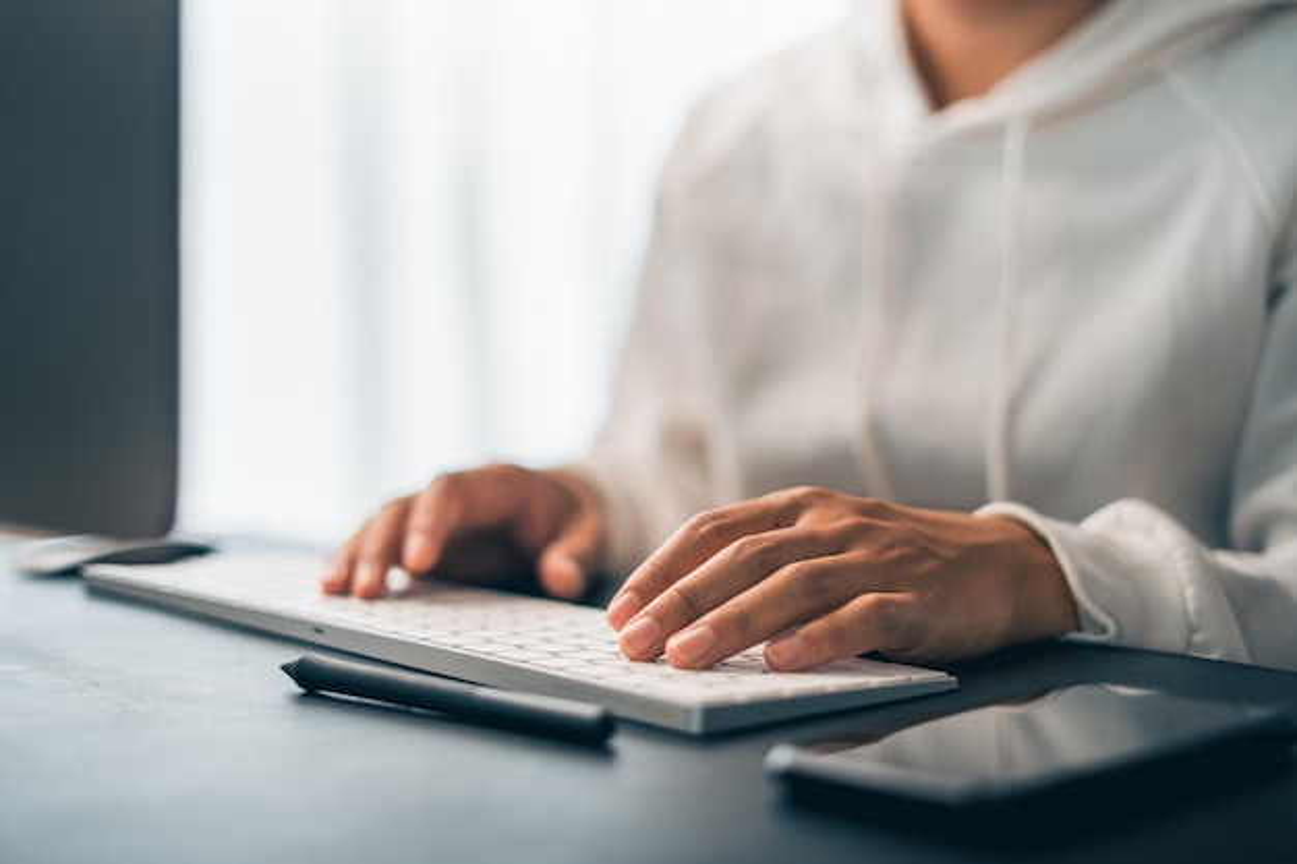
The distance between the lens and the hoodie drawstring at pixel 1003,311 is 53.4 inches.
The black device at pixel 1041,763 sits 27.2 inches from the camera.
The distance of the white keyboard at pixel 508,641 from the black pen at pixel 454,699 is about 4.3 inches.
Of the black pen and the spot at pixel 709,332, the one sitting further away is the spot at pixel 709,332.
